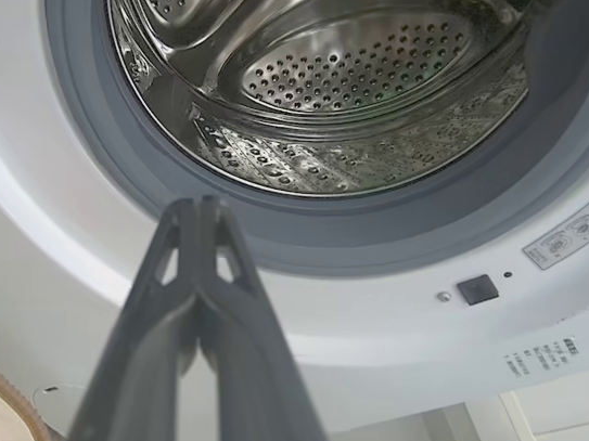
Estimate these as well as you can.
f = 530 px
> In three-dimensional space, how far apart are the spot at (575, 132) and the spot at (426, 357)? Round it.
~0.19 m.
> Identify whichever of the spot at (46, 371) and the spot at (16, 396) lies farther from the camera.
The spot at (46, 371).
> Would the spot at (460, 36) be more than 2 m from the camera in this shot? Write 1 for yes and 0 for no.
0
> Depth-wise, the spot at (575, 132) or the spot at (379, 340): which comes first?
The spot at (575, 132).
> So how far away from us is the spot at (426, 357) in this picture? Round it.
~0.43 m.
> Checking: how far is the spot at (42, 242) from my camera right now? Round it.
~0.39 m.
